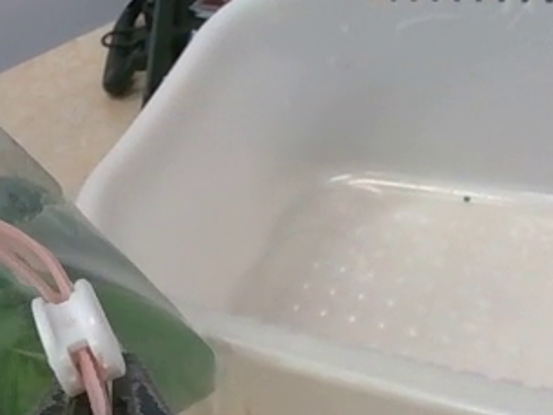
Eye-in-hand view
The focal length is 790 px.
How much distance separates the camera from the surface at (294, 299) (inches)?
19.5in
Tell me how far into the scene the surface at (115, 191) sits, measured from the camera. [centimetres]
38.8cm
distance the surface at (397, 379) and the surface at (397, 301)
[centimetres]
21.6cm
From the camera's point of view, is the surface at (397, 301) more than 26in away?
nope
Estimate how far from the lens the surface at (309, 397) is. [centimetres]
31.0cm
